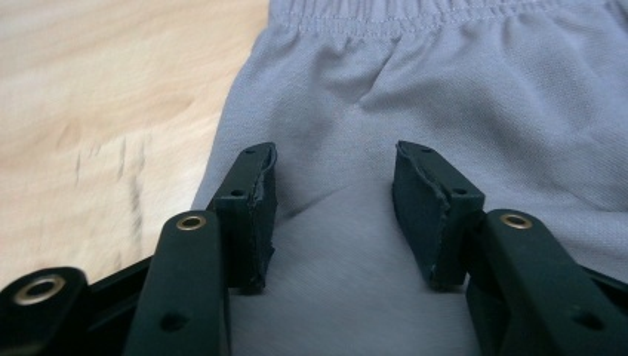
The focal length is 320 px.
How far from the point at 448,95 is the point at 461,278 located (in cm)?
6.3

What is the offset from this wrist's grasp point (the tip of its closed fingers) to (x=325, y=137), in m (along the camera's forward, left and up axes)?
(0.000, 0.006, 0.021)

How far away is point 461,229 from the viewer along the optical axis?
0.08m

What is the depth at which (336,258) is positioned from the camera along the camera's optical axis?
0.10 m

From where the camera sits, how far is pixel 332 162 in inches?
4.27

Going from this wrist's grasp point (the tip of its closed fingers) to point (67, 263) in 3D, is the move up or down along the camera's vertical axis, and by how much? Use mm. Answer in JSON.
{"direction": "down", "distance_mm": 25}

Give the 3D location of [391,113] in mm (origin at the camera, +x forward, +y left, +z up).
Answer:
(114, -28, 23)

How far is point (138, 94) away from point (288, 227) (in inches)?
3.84

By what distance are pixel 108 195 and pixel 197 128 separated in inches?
1.69

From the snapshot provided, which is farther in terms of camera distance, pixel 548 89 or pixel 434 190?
pixel 548 89

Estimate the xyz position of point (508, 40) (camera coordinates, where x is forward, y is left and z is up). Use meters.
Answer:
(0.127, -0.079, 0.055)

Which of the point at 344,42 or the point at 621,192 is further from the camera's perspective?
the point at 344,42

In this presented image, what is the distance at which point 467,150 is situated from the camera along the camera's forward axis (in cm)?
10.6

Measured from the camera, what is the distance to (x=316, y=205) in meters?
0.10

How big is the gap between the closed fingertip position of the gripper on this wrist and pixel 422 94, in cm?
4.6

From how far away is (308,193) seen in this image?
104 millimetres

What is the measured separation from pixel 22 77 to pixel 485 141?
0.21 meters

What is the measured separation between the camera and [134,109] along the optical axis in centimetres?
14.0

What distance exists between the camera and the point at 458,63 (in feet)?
0.39

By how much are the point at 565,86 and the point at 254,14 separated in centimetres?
13.2

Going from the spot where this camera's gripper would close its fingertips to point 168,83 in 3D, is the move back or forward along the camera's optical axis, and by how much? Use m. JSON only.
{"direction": "forward", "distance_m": 0.031}

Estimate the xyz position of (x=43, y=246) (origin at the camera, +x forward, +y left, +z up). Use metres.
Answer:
(0.119, 0.101, -0.026)

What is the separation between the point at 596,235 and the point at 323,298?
3.06 inches

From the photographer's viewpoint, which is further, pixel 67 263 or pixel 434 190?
pixel 67 263

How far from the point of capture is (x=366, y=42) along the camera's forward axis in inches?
5.26
